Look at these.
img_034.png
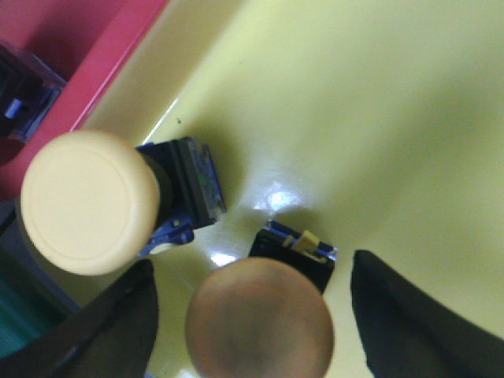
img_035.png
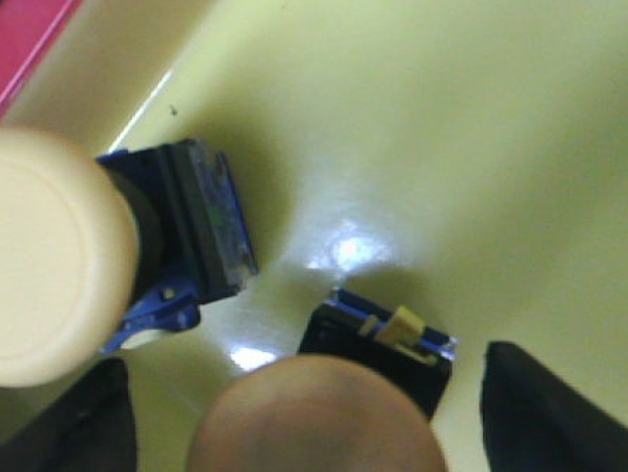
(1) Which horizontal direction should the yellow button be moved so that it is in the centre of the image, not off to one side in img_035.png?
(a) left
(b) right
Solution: (b) right
